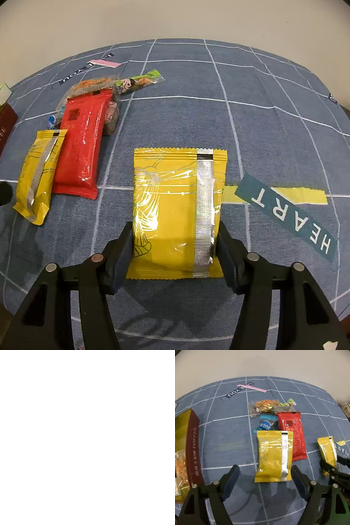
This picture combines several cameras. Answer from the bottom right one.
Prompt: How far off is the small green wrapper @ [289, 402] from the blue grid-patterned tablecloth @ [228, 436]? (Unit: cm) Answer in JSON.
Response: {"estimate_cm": 21}

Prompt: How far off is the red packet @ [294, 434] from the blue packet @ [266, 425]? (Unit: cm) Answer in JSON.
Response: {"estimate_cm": 6}

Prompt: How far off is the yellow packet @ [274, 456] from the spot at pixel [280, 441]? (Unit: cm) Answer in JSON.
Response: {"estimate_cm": 3}

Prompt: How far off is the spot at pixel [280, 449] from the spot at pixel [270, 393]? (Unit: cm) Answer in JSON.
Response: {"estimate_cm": 22}

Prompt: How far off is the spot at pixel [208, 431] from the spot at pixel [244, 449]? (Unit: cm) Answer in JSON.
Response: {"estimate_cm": 11}

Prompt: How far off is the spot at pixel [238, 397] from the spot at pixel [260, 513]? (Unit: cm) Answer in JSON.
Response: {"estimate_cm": 32}

